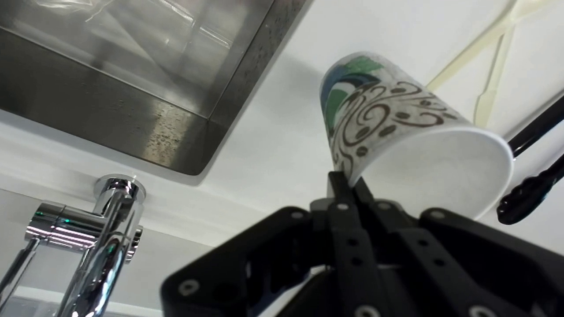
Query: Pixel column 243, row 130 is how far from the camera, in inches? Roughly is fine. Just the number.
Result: 14
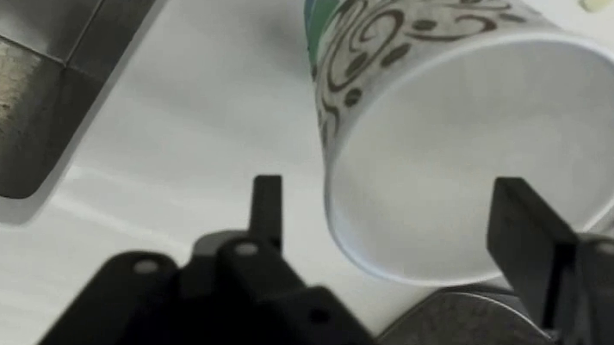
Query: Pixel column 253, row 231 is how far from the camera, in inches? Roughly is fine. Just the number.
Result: 5
